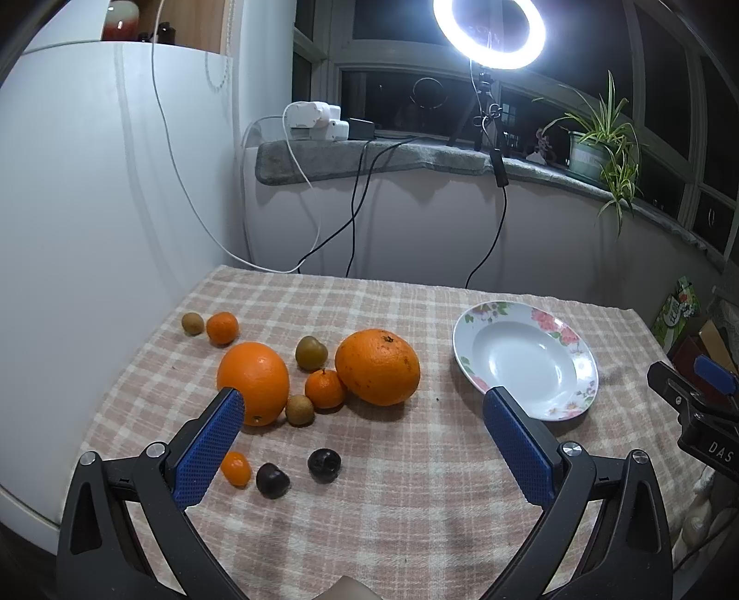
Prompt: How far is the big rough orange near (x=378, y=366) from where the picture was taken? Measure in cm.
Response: 21.2 centimetres

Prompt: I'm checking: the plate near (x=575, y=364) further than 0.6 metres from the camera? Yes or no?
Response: no

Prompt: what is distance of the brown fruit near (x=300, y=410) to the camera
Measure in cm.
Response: 21.8 centimetres

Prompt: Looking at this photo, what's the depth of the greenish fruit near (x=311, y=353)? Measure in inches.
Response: 10.7 inches

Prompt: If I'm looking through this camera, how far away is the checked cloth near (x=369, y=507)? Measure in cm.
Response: 16.7 centimetres

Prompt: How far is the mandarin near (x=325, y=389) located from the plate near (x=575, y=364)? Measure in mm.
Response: 275 millimetres

